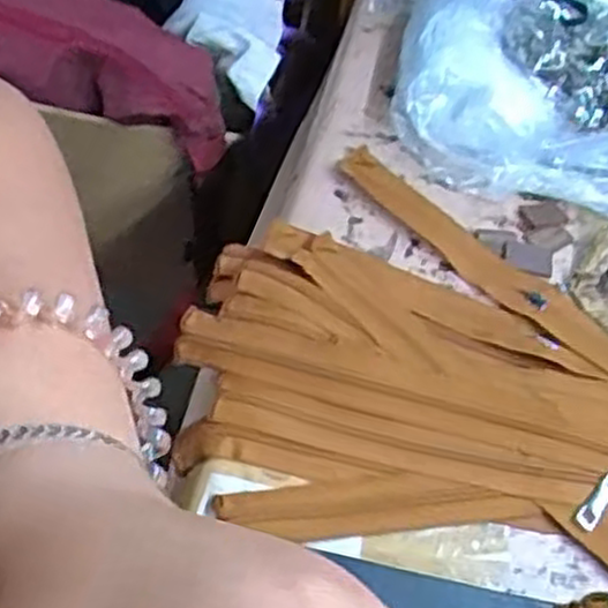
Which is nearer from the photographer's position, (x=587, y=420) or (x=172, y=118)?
(x=587, y=420)

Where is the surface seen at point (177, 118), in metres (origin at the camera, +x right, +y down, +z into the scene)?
(-0.096, -0.141, 0.675)

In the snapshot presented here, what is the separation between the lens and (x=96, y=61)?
66.4 centimetres

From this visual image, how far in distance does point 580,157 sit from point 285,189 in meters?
0.191

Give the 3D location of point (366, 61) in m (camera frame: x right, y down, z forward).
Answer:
(0.044, -0.171, 0.622)

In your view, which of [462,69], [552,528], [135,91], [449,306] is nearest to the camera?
[552,528]

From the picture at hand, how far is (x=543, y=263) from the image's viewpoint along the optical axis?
541 mm

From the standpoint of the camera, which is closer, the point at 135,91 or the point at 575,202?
the point at 575,202

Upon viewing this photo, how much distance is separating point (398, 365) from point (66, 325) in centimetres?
26.3

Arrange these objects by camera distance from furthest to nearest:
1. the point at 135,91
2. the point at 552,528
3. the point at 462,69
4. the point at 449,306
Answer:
1. the point at 135,91
2. the point at 462,69
3. the point at 449,306
4. the point at 552,528

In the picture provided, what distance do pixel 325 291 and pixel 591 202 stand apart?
0.667 ft

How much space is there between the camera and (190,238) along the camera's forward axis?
30.29 inches

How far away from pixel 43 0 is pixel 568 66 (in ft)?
1.285

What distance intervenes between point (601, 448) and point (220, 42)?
44.2 cm

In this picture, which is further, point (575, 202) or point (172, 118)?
point (172, 118)

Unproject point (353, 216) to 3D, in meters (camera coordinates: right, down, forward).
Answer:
(0.030, -0.053, 0.534)

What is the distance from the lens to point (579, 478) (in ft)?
1.448

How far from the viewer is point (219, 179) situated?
71.7 cm

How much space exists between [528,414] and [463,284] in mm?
97

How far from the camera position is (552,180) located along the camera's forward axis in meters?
0.563

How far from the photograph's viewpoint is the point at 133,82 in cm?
67.1

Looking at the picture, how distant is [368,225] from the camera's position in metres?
0.533

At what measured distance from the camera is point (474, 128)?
555 mm
